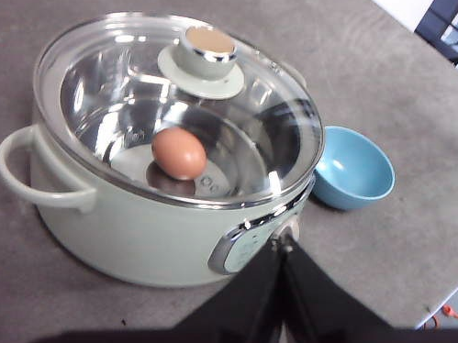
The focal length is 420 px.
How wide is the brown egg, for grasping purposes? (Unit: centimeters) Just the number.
5.5

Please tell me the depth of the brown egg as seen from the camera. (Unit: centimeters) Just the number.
38.1

